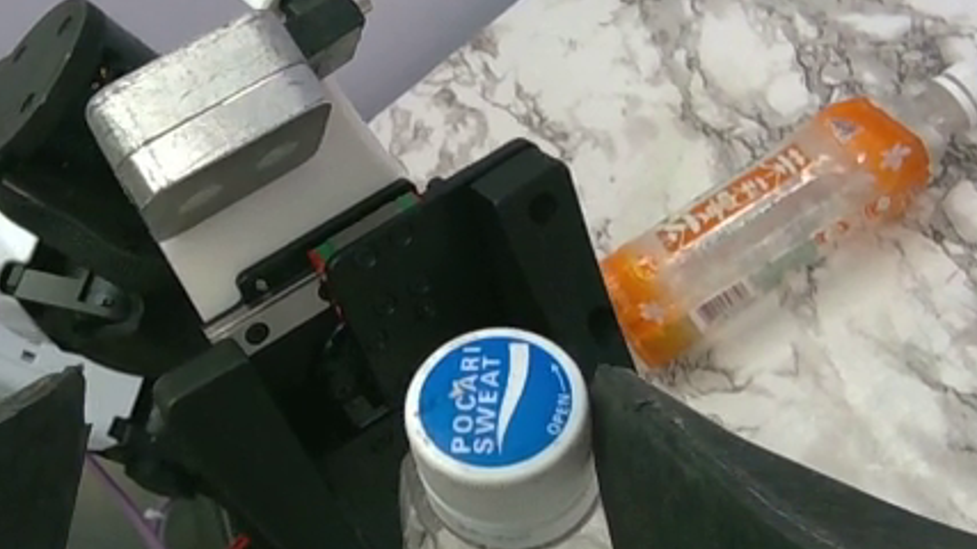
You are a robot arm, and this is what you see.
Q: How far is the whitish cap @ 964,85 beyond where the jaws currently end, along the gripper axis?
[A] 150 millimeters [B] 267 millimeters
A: B
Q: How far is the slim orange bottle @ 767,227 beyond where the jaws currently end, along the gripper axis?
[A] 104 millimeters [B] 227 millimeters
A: B
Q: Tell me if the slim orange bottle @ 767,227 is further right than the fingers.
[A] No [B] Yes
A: B
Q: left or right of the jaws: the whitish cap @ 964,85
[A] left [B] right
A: B
